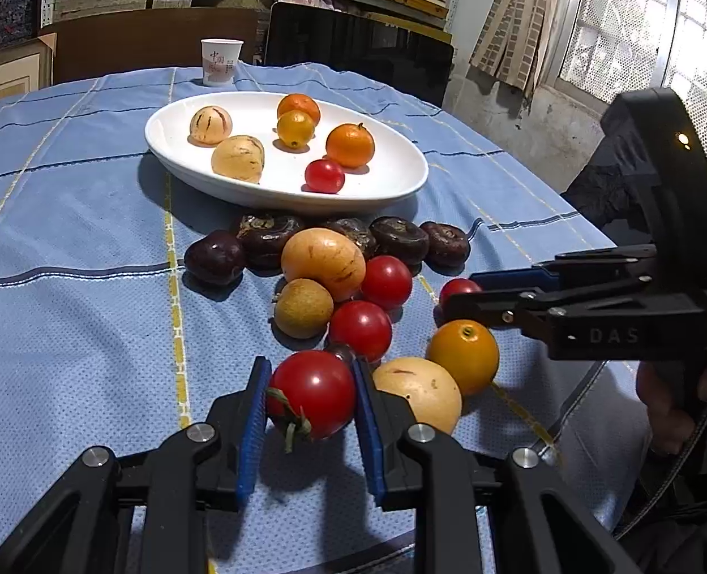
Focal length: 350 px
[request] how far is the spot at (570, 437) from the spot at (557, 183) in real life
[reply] 1539mm
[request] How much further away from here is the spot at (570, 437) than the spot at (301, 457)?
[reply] 32mm
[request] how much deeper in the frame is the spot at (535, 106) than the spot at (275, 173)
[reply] 1052mm
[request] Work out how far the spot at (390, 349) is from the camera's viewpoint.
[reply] 179mm
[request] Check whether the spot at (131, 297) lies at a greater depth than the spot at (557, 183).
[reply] no
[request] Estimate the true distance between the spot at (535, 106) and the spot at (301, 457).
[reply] 1758mm
